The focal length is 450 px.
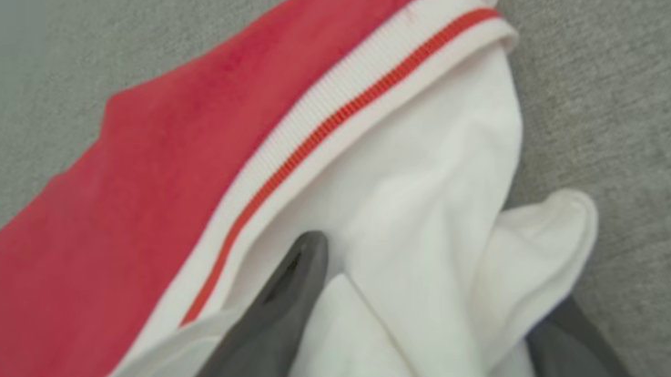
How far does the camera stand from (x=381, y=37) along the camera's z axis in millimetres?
97

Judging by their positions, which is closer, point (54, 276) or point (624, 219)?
point (624, 219)

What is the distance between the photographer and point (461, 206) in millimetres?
88

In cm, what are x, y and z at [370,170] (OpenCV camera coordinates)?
(0.8, -0.4, 10.0)

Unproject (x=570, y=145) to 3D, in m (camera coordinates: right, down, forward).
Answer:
(0.050, -0.009, 0.091)

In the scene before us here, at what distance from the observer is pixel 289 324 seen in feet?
0.272

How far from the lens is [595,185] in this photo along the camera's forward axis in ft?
0.281

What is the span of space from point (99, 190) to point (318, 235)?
7.6cm

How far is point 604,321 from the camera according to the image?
78 mm

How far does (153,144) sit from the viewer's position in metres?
0.131

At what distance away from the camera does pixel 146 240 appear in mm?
130

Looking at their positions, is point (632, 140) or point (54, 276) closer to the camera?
point (632, 140)

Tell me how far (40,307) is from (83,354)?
0.081 ft

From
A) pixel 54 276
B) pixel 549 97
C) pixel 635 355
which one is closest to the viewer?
pixel 635 355

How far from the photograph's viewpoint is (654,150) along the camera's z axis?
3.25 inches

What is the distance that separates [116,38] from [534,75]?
0.167 metres

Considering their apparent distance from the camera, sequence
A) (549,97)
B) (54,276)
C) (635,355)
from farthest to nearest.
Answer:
(54,276) → (549,97) → (635,355)

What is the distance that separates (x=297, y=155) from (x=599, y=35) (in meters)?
0.073

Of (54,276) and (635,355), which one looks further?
(54,276)

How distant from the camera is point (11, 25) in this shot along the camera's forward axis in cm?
26.5

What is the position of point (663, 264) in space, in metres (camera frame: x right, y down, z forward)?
(0.061, 0.014, 0.076)

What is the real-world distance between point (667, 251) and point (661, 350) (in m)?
0.018

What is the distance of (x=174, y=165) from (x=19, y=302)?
75 mm
